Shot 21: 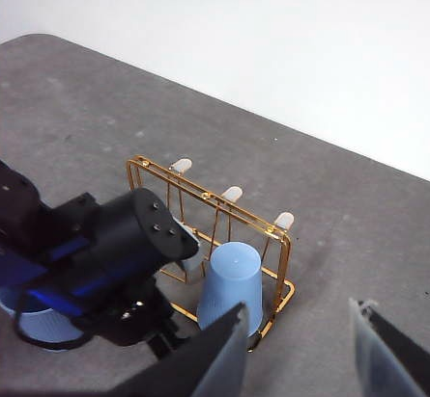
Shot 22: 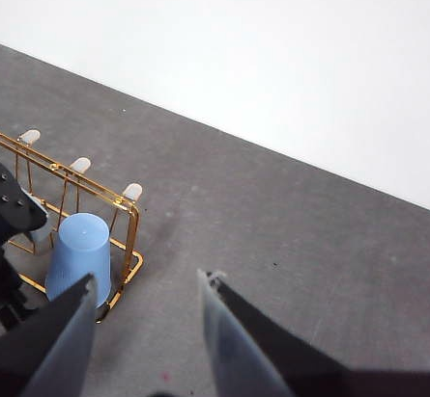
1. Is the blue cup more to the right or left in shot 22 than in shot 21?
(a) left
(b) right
(a) left
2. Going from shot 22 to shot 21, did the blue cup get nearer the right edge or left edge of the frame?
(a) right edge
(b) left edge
(a) right edge
